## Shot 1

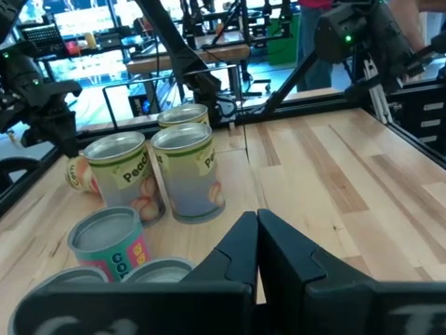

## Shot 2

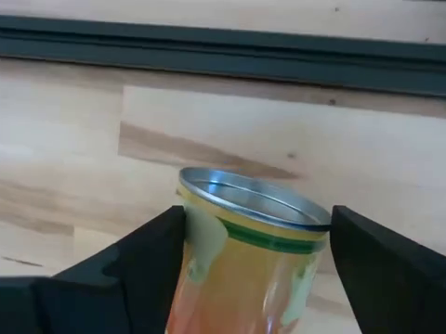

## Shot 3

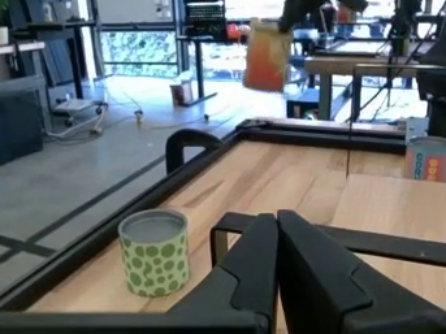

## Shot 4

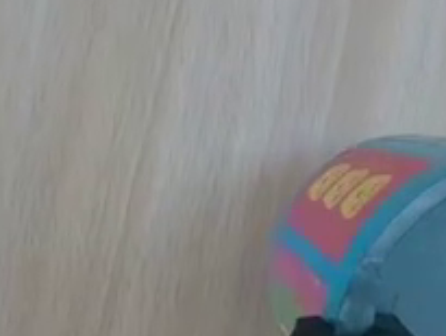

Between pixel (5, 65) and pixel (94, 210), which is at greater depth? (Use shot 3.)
pixel (5, 65)
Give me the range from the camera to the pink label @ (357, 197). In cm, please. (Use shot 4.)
12.8 cm
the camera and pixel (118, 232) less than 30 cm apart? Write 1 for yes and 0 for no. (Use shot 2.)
1
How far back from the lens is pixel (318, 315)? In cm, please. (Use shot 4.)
11.4 cm
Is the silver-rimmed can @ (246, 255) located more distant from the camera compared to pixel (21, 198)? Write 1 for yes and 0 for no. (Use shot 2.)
0
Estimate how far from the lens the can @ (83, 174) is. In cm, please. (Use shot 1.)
51.4 cm
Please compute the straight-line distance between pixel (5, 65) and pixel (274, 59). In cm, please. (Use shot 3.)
358.7 cm
